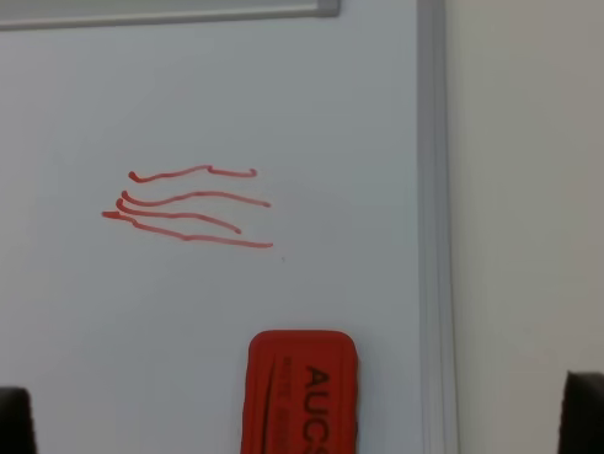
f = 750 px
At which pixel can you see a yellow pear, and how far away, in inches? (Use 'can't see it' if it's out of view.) can't see it
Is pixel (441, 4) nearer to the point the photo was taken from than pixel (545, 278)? no
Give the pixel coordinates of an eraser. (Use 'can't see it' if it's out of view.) (299, 421)
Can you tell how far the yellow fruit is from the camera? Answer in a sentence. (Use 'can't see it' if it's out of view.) can't see it
